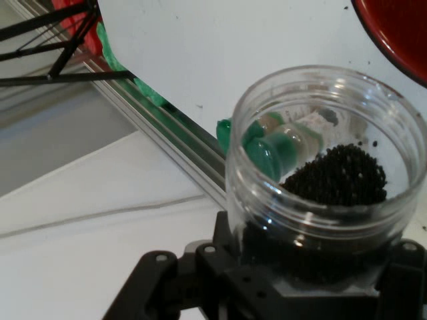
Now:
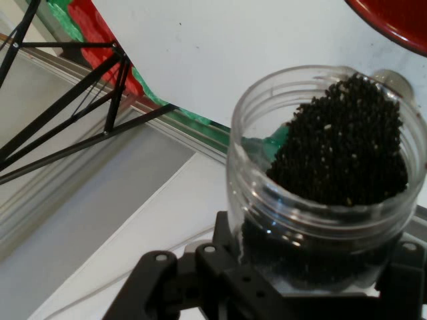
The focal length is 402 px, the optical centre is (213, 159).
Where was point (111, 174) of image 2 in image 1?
[39, 124]
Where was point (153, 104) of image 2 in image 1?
[108, 67]
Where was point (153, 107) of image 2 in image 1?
[105, 70]
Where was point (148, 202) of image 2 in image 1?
[71, 165]
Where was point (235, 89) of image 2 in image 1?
[203, 74]
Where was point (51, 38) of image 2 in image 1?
out of view
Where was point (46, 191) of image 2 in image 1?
out of view
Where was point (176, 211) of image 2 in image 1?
[99, 182]
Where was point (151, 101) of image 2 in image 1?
[107, 64]
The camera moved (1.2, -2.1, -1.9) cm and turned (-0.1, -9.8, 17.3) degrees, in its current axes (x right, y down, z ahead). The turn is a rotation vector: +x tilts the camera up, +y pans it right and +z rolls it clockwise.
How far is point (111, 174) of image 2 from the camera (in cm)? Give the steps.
In image 1: (39, 124)
Lens distortion: small
Without the rotation = (39, 124) rotated by (0.1, 9.8, -17.3) degrees = (112, 166)
Disparity in y = 166 − 174 = -8 px, too small to triangulate
Estimated depth ≈ 102.8 cm
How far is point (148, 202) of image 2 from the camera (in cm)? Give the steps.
In image 1: (71, 165)
Lens distortion: small
Without the rotation = (71, 165) rotated by (0.1, 9.8, -17.3) degrees = (151, 194)
Disparity in y = 194 − 202 = -8 px, too small to triangulate
Estimated depth ≈ 90.6 cm
